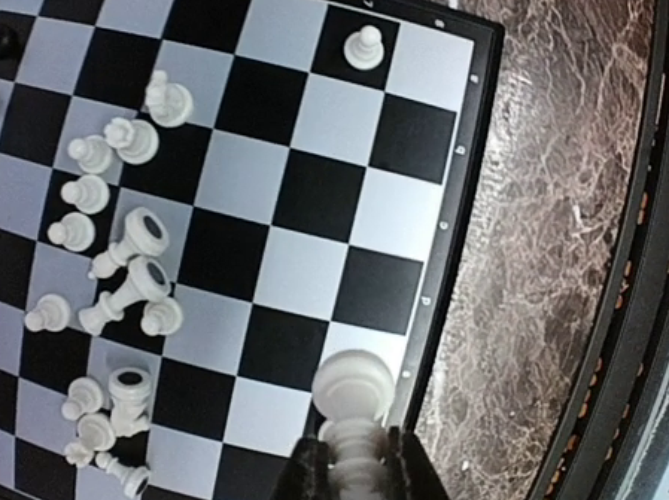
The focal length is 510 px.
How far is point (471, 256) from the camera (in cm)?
22.2
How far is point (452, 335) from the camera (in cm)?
21.9
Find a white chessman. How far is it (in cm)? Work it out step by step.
Position in the image: (169, 101)
Opposite edges: (153, 119), (179, 84)
Span in pixels = sqrt((179 - 153)^2 + (119 - 84)^2) = 44 px
Real span: about 1.7 cm
Depth = focal length * real span / span in pixels = 510 * 1.7 / 44 = 19.7 cm
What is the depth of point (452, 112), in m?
0.207
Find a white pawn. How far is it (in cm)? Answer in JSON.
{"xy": [88, 194], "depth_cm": 18.4}
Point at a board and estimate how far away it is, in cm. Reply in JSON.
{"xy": [310, 191], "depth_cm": 20.0}
